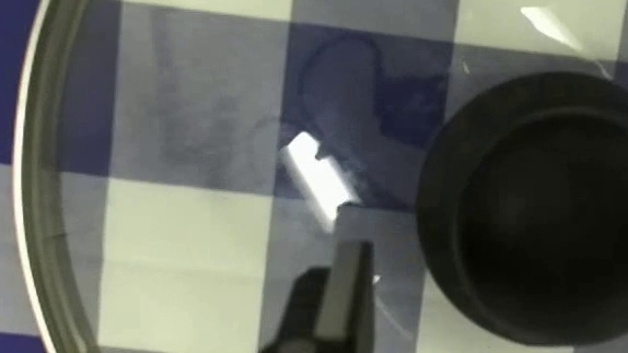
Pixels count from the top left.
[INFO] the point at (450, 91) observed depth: 19.6 centimeters.
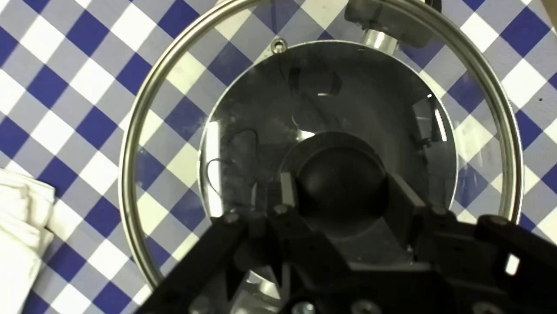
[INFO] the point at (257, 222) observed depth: 12.5 centimeters.
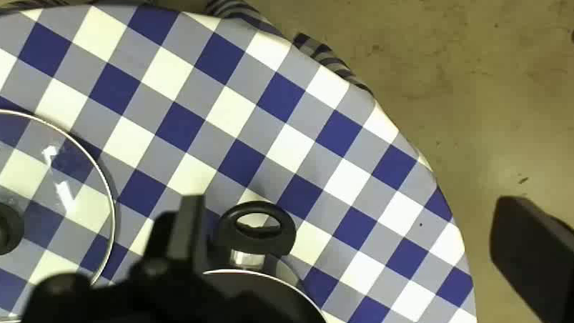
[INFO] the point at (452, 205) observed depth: 154.4 centimeters.
